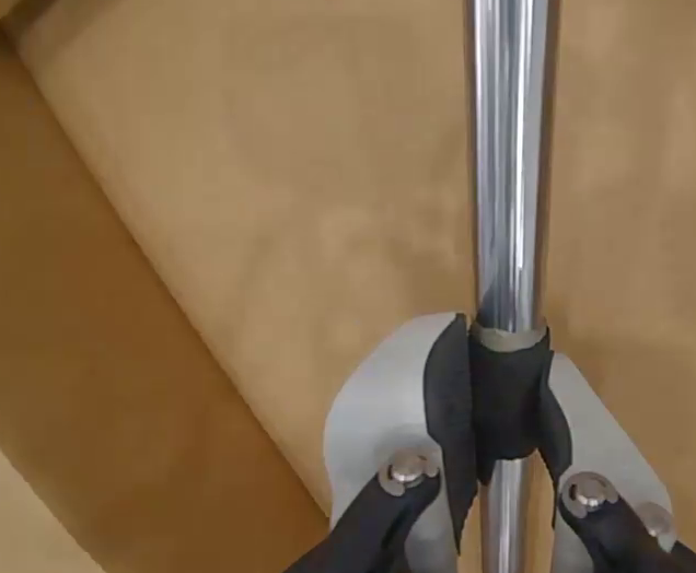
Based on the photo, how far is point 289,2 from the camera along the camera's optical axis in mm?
156

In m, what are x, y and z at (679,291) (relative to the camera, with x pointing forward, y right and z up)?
(0.139, 0.095, 0.000)

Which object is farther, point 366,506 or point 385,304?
point 385,304

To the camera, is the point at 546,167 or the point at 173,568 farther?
the point at 173,568

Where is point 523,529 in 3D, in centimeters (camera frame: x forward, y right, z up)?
(12.8, 4.6, -6.5)

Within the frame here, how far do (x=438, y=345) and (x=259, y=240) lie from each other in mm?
87

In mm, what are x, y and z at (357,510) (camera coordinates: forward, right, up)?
(85, 1, -37)

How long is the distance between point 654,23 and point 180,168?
14.4cm

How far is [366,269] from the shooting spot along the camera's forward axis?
16.8 cm

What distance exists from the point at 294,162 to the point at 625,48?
96mm

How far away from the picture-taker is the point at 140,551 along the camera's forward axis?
153 millimetres

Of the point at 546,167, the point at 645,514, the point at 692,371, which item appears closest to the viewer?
the point at 645,514

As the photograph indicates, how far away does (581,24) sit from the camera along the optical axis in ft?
0.437

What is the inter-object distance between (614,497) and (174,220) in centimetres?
16.2

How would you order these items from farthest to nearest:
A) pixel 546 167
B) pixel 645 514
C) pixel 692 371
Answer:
pixel 692 371 → pixel 546 167 → pixel 645 514

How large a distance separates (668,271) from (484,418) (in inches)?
2.88

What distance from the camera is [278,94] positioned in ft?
0.536

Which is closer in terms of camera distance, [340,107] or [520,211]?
[520,211]

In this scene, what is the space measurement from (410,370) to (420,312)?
0.061 metres

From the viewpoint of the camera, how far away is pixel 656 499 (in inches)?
3.10

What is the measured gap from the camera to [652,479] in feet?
0.271

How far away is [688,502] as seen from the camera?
0.154 meters

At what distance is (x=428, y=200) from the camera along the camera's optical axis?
156 mm
